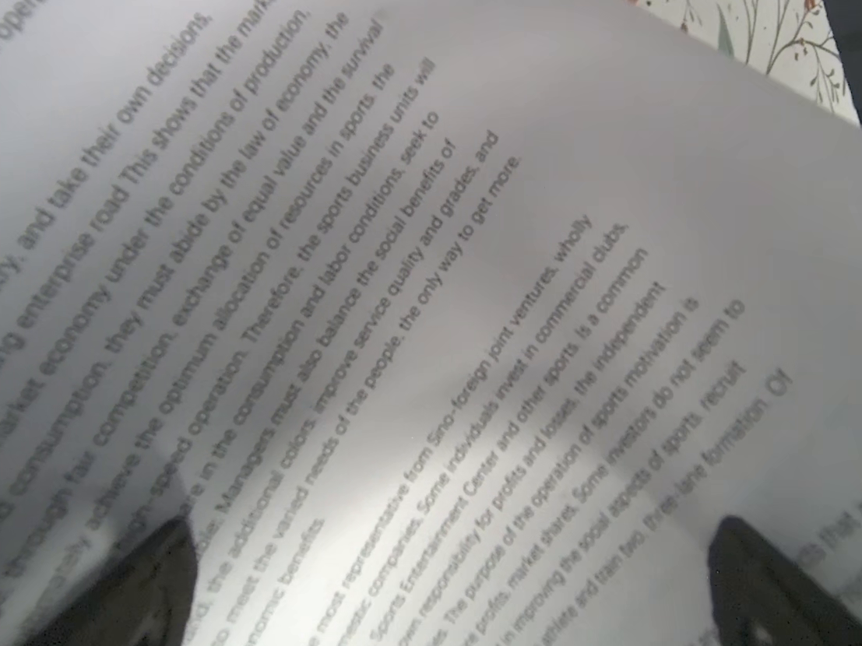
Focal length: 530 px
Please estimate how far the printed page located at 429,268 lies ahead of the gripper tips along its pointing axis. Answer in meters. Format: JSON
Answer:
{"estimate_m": 0.043}
